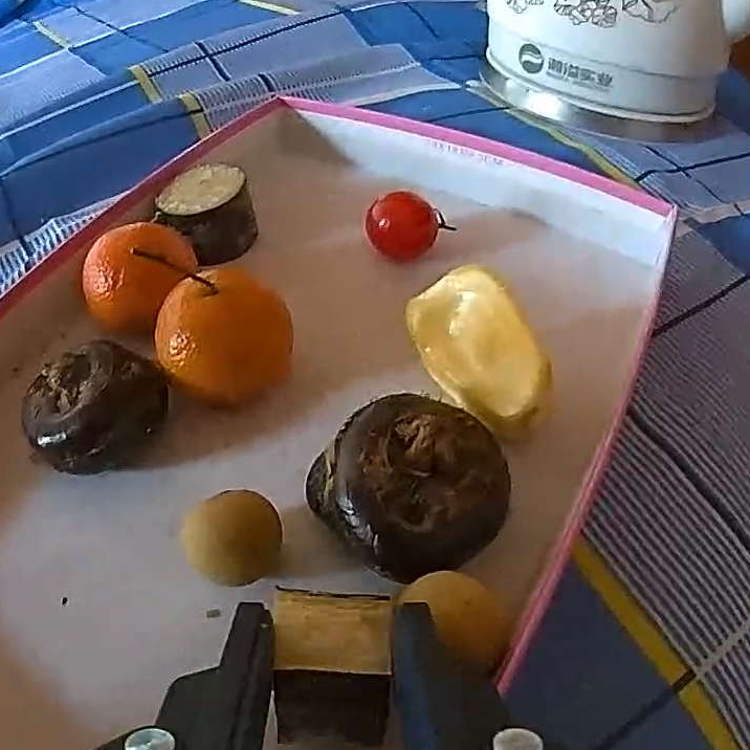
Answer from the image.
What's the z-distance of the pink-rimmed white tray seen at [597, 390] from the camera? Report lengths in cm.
19.4 centimeters

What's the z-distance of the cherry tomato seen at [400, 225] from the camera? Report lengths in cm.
22.2 centimeters

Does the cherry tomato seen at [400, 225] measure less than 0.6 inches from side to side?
nope

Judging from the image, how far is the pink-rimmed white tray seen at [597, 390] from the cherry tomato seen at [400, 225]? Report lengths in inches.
3.6 inches

